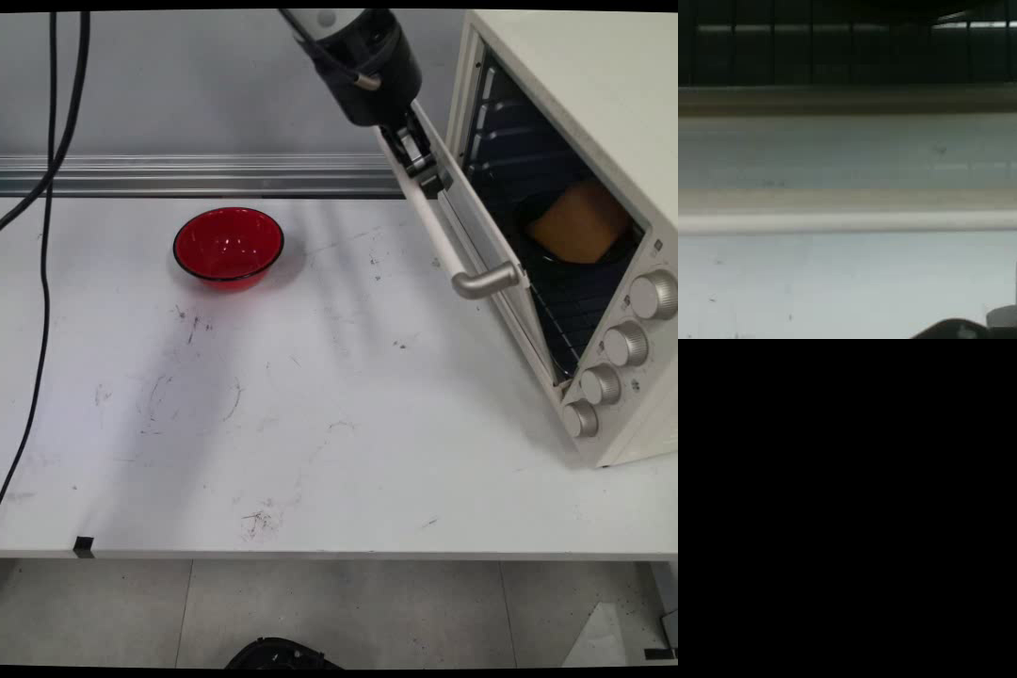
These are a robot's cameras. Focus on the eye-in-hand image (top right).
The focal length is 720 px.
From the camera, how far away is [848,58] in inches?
17.76

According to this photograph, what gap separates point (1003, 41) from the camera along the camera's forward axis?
439mm

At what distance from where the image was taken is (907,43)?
1.470 ft

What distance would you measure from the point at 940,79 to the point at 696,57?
15.2cm

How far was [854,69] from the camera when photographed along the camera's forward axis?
17.70 inches

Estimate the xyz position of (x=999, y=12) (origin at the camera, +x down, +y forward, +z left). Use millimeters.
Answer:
(-98, 441, -94)

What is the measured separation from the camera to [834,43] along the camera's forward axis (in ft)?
1.488

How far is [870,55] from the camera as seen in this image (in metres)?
0.450

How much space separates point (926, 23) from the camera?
0.446 m

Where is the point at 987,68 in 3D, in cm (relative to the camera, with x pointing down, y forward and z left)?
(-6.2, 43.8, -8.6)

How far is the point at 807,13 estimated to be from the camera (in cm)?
45.8

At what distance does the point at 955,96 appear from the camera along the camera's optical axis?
1.402 feet

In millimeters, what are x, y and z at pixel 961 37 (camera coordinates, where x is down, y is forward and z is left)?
(-82, 443, -70)
